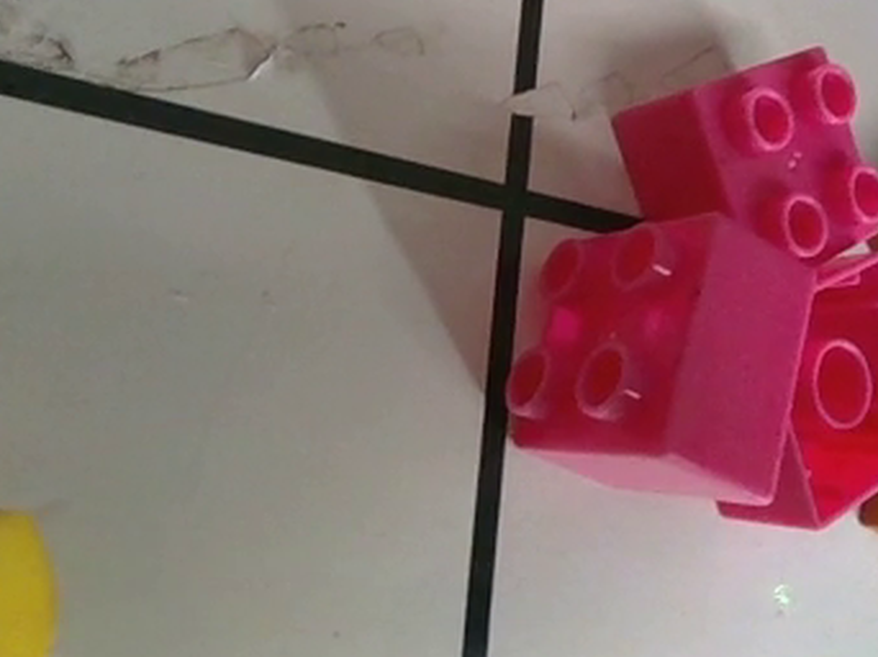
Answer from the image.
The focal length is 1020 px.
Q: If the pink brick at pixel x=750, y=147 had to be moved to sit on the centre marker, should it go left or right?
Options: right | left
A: left
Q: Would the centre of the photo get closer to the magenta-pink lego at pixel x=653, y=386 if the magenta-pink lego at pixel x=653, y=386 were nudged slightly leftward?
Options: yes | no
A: yes
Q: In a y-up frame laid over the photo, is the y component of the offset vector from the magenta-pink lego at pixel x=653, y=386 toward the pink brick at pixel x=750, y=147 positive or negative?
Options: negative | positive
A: positive
